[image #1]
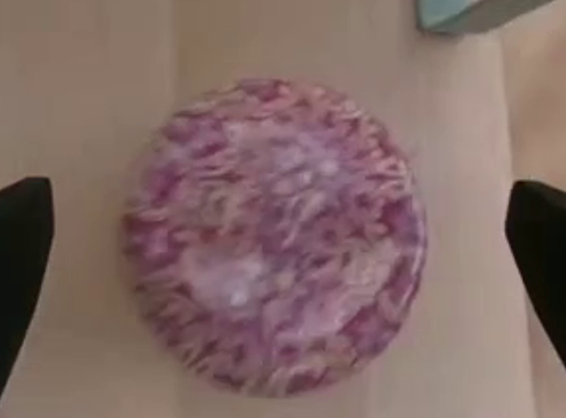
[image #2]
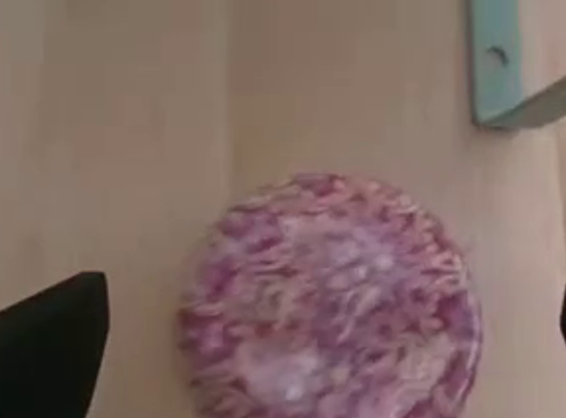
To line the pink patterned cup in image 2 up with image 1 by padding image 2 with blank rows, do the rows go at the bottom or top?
bottom
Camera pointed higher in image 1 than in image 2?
no
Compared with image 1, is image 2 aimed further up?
yes
